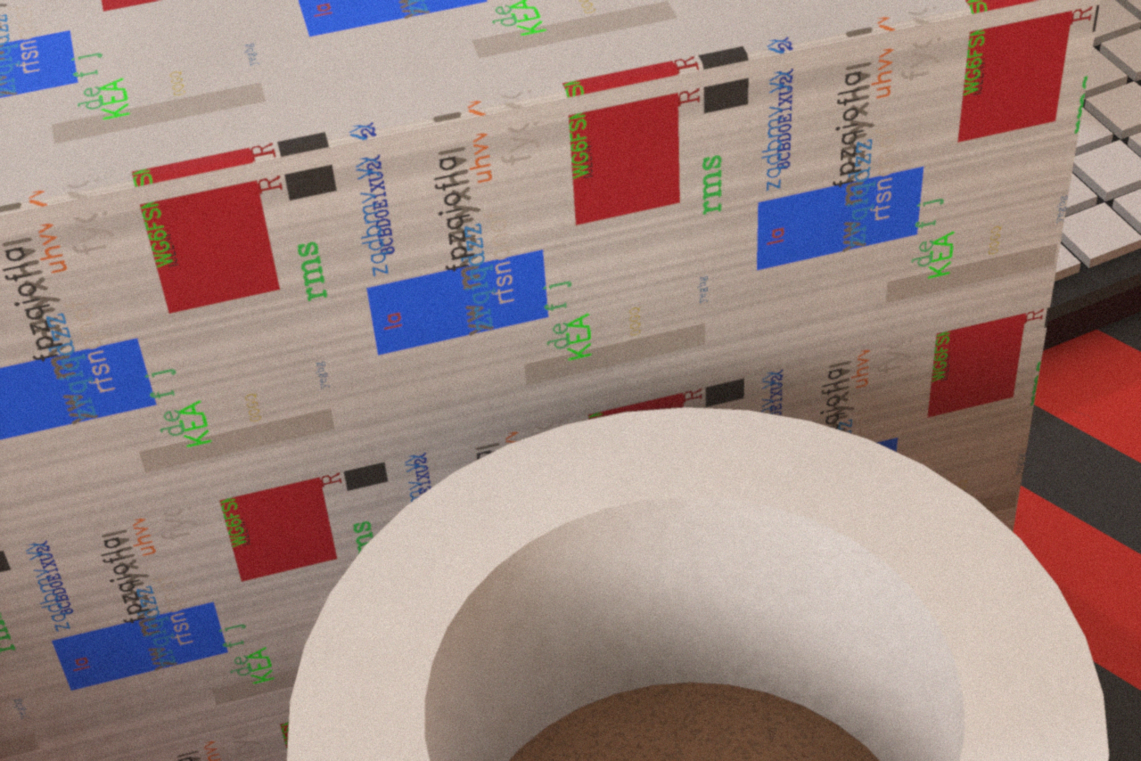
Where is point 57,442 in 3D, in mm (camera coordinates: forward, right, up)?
(309, -81, -10)

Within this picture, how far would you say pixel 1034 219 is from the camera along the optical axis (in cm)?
33.3

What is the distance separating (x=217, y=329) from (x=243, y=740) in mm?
105

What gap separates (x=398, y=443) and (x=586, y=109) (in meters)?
0.071

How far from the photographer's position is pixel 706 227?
0.314m

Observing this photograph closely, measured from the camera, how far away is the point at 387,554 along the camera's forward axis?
0.975ft

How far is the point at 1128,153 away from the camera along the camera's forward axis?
0.511m

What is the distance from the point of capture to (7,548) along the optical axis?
322 millimetres

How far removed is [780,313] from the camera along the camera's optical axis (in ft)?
1.091

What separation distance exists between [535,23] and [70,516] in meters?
0.111

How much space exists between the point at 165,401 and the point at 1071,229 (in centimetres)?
26.7

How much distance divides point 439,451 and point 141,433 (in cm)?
5.1

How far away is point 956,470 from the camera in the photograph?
14.75 inches

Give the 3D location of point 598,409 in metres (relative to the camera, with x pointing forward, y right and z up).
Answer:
(0.337, 0.005, -0.005)

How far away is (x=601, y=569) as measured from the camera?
31.1cm

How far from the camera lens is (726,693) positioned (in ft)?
1.096

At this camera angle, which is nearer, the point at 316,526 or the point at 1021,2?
the point at 1021,2

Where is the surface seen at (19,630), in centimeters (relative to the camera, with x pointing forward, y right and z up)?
(33.6, -9.5, -4.3)

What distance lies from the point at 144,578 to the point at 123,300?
6.3cm

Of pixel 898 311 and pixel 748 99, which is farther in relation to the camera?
pixel 898 311
